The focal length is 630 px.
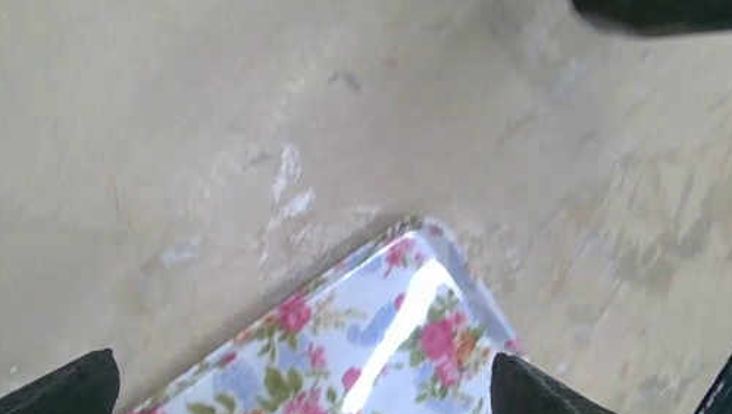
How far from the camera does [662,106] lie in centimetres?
44.3

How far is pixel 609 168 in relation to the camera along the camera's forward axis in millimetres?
427

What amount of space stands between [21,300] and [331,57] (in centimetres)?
21.4

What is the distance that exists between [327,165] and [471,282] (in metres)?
0.110

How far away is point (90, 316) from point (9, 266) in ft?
0.155

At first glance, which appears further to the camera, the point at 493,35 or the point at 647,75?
the point at 647,75

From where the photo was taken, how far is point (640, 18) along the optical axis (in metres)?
0.291

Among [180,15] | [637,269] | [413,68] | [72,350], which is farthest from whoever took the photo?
[637,269]

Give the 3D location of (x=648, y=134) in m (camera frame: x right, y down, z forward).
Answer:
(0.190, -0.048, 0.439)

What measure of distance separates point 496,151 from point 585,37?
10.1 cm

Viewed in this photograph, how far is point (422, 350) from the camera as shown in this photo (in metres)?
0.376

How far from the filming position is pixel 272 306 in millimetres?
353

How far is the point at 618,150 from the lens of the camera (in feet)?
1.412

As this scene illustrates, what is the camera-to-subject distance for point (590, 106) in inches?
16.74

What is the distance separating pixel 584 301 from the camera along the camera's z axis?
41.7 cm

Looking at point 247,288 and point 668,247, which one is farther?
point 668,247

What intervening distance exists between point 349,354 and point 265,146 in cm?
12.8

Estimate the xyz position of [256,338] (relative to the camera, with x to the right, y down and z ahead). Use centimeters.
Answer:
(-6.2, 7.4, 34.7)

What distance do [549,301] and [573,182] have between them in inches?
3.11

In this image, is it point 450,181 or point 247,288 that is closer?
point 247,288

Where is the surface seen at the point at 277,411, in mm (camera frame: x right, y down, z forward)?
(-50, 116, 346)

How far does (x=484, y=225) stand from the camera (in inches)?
15.63

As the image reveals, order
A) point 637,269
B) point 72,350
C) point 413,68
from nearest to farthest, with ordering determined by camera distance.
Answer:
point 72,350 < point 413,68 < point 637,269
